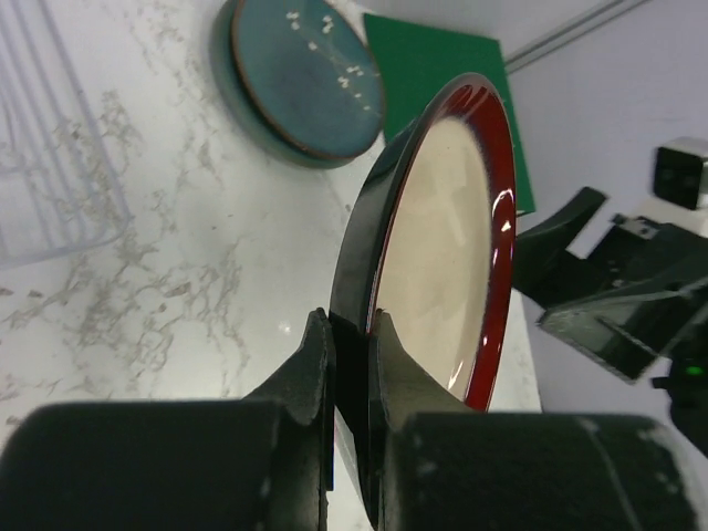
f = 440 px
Is the spot at pixel 570,123 nearer than 40 cm to the camera or not?
no

Locate a flat plate with one point. Write 'absent' for anything that's not in the picture.
304,83

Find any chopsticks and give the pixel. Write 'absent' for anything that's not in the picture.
absent

